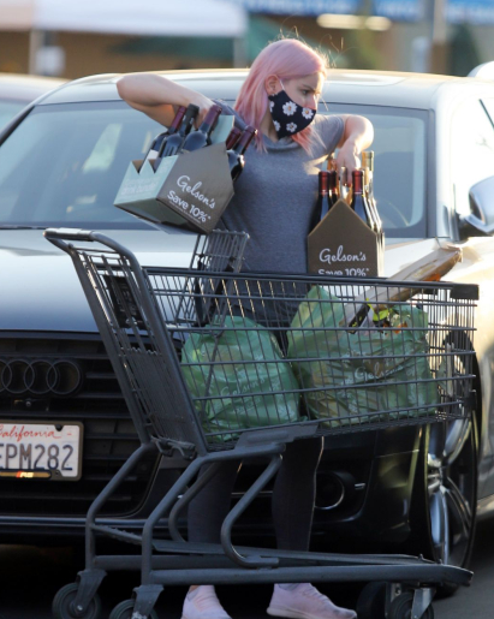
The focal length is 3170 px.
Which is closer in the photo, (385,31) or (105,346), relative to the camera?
(105,346)

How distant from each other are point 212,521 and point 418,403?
0.72m

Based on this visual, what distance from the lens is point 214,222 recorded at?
858 cm

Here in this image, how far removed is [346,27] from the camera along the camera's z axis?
184 ft

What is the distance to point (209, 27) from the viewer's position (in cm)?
3601

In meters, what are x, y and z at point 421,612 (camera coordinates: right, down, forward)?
(0.49, 0.86, 8.96)

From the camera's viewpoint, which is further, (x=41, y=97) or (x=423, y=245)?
(x=41, y=97)

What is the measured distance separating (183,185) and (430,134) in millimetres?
2994

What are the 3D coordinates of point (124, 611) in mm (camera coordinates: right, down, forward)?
(-326, 801, 8429)

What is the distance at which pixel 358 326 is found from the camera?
27.5 ft

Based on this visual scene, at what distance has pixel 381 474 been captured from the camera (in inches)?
358

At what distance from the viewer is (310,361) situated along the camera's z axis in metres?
8.25

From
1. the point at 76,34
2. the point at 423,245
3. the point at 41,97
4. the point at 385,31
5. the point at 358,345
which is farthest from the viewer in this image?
the point at 385,31

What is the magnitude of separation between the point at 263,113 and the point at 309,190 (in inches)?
10.5

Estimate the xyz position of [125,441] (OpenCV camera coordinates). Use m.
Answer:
(-0.34, 0.37, 8.91)

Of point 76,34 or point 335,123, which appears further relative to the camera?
point 76,34

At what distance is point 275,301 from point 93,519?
0.79 m

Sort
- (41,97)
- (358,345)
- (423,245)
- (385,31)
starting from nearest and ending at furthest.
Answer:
1. (358,345)
2. (423,245)
3. (41,97)
4. (385,31)

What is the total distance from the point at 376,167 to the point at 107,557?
2957mm

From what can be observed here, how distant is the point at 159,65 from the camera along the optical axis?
167 feet

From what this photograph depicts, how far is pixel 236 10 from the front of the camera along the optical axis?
36.1 m

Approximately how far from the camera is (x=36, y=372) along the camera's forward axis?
29.3 ft

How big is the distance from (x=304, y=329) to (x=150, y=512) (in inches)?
36.6
